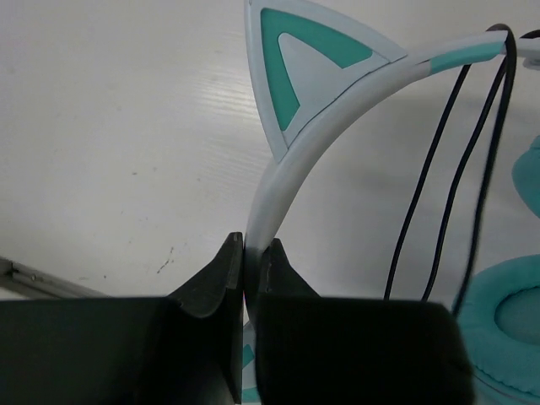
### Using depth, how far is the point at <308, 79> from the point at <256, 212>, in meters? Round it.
0.05

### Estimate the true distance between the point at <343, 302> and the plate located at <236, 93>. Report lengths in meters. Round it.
Not in the image

